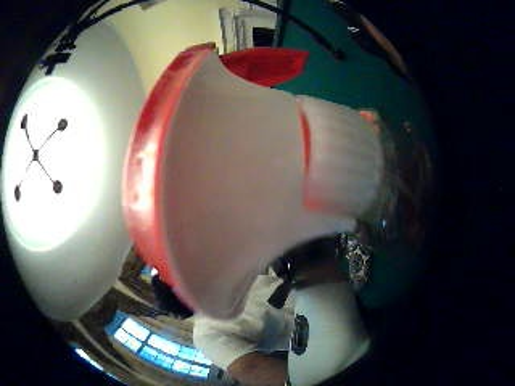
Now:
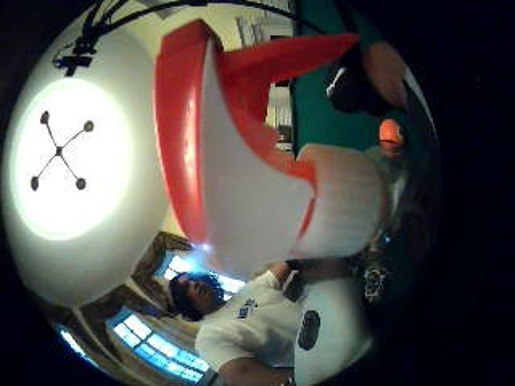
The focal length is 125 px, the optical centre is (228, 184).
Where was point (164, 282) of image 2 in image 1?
[152, 280]
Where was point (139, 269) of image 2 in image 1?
[125, 270]
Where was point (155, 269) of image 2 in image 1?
[141, 268]
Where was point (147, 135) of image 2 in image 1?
[119, 129]
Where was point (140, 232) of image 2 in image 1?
[121, 232]
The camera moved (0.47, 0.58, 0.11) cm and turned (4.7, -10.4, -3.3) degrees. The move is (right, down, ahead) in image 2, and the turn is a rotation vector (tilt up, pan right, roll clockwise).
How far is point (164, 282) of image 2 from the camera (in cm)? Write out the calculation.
Match in image 1: (152, 280)
Lens distortion: too large to triangulate
Depth ≈ 201.4 cm
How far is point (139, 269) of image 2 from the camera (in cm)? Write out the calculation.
Match in image 1: (125, 270)
Lens distortion: too large to triangulate
Depth ≈ 214.2 cm
